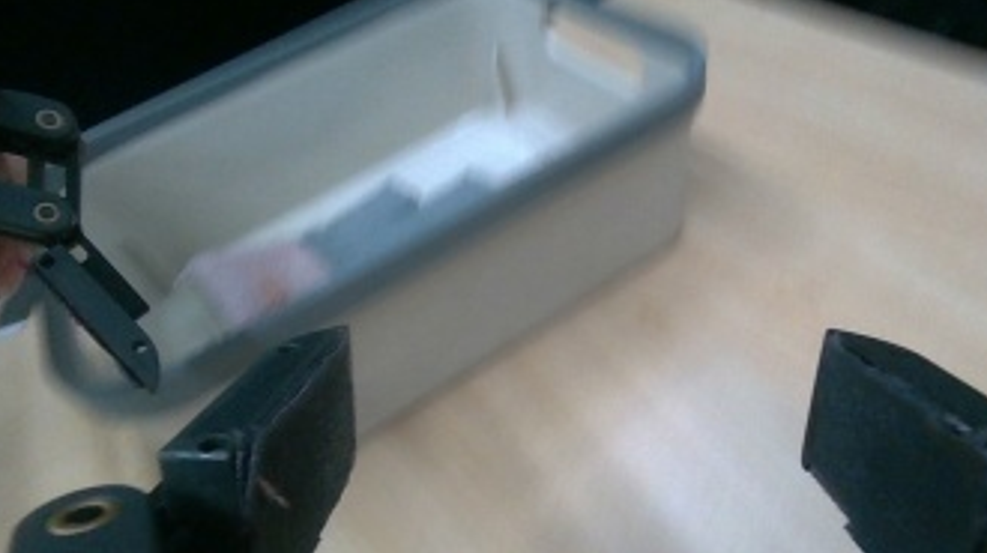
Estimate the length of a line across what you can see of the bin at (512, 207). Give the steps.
Real size ≈ 26.1 cm
Opposite edges: (52, 365), (704, 50)
Size in the image = √((704 − 52)² + (365 − 50)²) = 724 px
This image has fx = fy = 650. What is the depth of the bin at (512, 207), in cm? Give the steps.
Depth = focal length × real size / size in the image = 650 × 26.1 / 724 = 23.4 cm
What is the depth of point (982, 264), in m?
0.274
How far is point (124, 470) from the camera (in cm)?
29.0
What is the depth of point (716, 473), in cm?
23.7
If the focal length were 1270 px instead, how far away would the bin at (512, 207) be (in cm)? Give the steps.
Depth = focal length × real size / size in the image = 1270 × 26.1 / 724 = 45.8 cm
